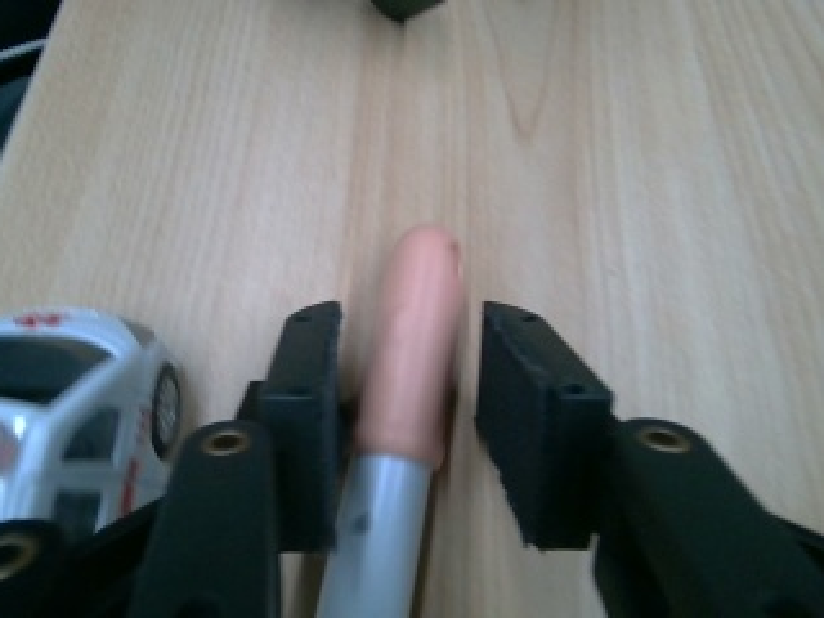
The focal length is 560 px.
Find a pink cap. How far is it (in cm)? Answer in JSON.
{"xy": [397, 431], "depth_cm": 8.5}
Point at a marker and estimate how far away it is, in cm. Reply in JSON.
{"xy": [369, 585], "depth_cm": 7.6}
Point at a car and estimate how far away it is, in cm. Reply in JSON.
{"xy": [16, 423], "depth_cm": 6.9}
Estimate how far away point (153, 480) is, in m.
0.092
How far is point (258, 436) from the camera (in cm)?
6.6
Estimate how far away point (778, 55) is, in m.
0.150
